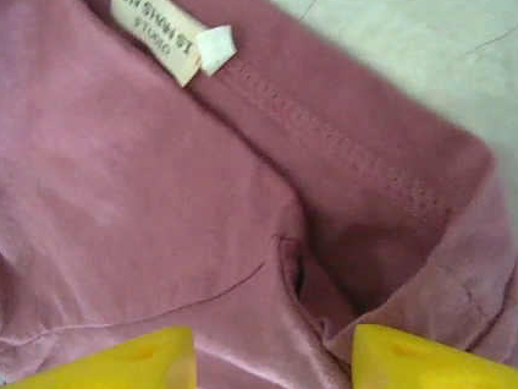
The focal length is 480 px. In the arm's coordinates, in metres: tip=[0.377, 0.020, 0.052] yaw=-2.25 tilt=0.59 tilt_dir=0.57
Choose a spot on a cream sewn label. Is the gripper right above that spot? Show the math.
Cream sewn label: pixel (158, 18)
Spot straight below the gripper: (306, 314)
Error right in the picture ≈ -0.056 m
Error up in the picture ≈ 0.063 m
Picture right, in the arm's axes = (cos(yaw), sin(yaw)) = (cos(-2.25), sin(-2.25)) = (-0.628, -0.778)
Picture up, in the arm's axes = (-sin(yaw), cos(yaw)) = (0.778, -0.628)
Move = error right × picture right + error up × picture up = -0.056 × (-0.628, -0.778) + 0.063 × (0.778, -0.628) = (0.084, 0.004) m
Target = tip + move = (0.377, 0.020) + (0.084, 0.004) = (0.461, 0.024) m
Distance to move = √(0.084² + 0.004²) = 0.084 m
Lined up (within 0.02 m)? 0.084 ≥ 0.02, so no
